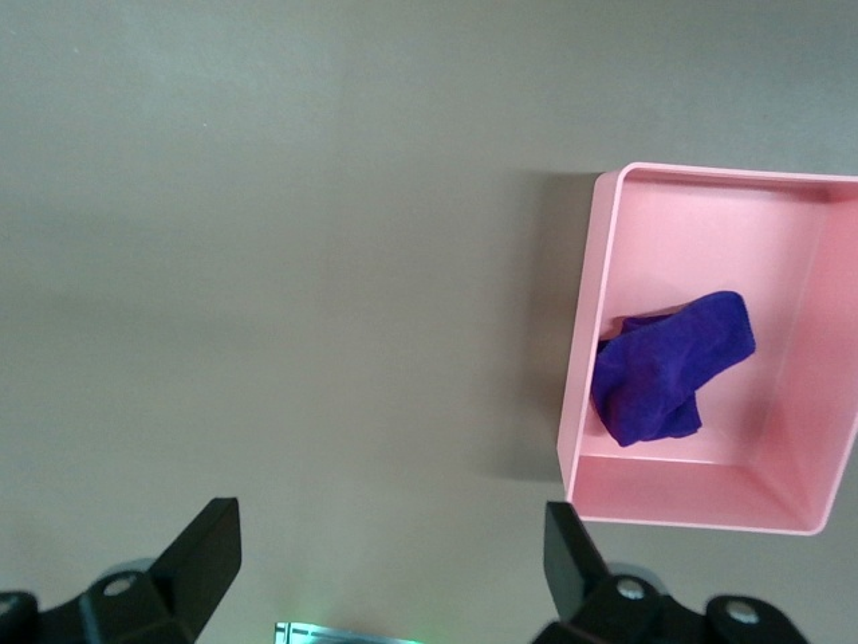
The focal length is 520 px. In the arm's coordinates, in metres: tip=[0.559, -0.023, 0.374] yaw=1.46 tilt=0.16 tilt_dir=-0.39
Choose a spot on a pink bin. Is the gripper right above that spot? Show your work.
Pink bin: at (680, 234)
Going straight down, the gripper lands at: (433, 284)
Gap right in the image ≈ 0.239 m
Gap up in the image ≈ 0.049 m
Image right, in the arm's axes = (cos(yaw), sin(yaw)) = (cos(1.46), sin(1.46)) = (0.111, 0.994)
Image up, in the arm's axes = (-sin(yaw), cos(yaw)) = (-0.994, 0.111)
Move = gap right * image right + gap up * image up = 0.239 * (0.111, 0.994) + 0.049 * (-0.994, 0.111) = (-0.022, 0.243) m
Goal = tip + move = (0.559, -0.023) + (-0.022, 0.243) = (0.537, 0.220) m
Distance to move = sqrt((-0.022)^2 + 0.243^2) = 0.244 m
Lined up (within 0.02 m)? 0.244 >= 0.02, so no
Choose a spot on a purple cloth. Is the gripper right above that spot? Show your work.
Purple cloth: at (650, 369)
Going straight down, the gripper lands at: (433, 284)
Gap right in the image ≈ 0.211 m
Gap up in the image ≈ -0.078 m
Image right, in the arm's axes = (cos(yaw), sin(yaw)) = (cos(1.46), sin(1.46)) = (0.111, 0.994)
Image up, in the arm's axes = (-sin(yaw), cos(yaw)) = (-0.994, 0.111)
Move = gap right * image right + gap up * image up = 0.211 * (0.111, 0.994) + (-0.078) * (-0.994, 0.111) = (0.101, 0.201) m
Goal = tip + move = (0.559, -0.023) + (0.101, 0.201) = (0.660, 0.178) m
Distance to move = sqrt(0.101^2 + 0.201^2) = 0.225 m
Lined up (within 0.02 m)? 0.225 >= 0.02, so no
